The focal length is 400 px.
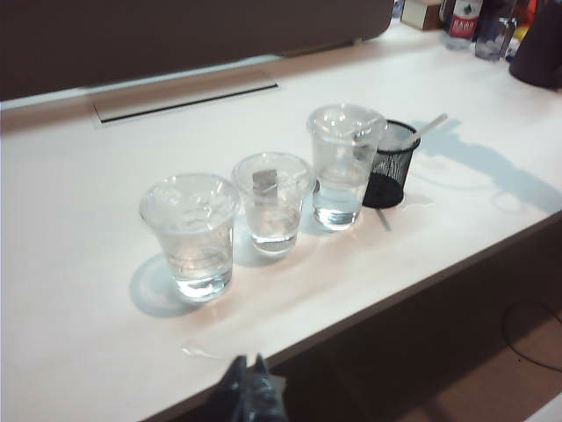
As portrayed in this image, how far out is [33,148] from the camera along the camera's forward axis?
671 mm

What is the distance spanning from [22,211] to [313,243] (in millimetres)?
403

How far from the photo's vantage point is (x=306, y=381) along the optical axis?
1.16m

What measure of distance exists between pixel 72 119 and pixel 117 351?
519 millimetres

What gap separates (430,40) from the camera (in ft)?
3.75

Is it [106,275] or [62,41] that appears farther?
[62,41]

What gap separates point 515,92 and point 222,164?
2.240 feet

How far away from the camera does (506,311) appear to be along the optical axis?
1366 millimetres

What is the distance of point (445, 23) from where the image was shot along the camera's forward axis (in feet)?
3.78

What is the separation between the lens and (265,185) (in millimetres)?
446

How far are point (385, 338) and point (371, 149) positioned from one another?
3.189 feet

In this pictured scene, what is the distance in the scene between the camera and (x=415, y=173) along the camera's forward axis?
647 millimetres

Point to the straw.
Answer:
[428,129]

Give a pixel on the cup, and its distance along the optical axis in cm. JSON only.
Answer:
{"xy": [191, 232], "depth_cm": 36.3}

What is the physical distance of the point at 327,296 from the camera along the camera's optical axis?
1.506 feet

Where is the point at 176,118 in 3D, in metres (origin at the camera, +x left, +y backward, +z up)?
(0.213, -0.764, 0.179)

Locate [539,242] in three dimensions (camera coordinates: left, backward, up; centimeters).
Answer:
(-101.5, -162.0, -12.2)

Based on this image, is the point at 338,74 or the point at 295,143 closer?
the point at 295,143

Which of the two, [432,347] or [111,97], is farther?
[432,347]
